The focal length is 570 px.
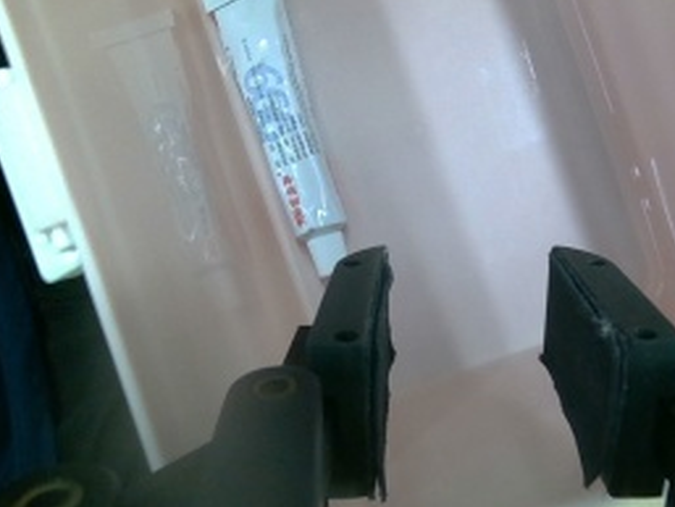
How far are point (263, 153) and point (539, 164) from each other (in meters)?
0.119

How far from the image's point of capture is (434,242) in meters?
0.243

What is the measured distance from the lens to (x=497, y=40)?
0.770 feet

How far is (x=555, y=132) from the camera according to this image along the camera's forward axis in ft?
0.755

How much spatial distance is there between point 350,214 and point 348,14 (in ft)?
0.282

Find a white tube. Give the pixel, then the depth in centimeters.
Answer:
(269, 114), 24.7 centimeters

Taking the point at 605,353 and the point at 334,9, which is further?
the point at 334,9

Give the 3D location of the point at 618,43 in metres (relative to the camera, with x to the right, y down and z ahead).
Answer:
(0.113, -0.085, 0.217)

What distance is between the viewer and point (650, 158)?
218 mm

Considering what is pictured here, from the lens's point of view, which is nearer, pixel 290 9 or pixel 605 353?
pixel 605 353

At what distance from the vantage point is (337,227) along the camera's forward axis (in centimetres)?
25.1

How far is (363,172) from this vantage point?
0.249 m

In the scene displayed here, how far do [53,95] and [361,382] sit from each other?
10.5 centimetres

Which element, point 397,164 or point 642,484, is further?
point 397,164

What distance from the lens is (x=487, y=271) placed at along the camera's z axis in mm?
238

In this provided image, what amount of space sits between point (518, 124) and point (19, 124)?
0.177 metres

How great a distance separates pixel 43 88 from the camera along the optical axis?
0.136 metres

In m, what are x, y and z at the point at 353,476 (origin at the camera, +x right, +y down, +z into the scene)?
(0.002, 0.031, 0.080)
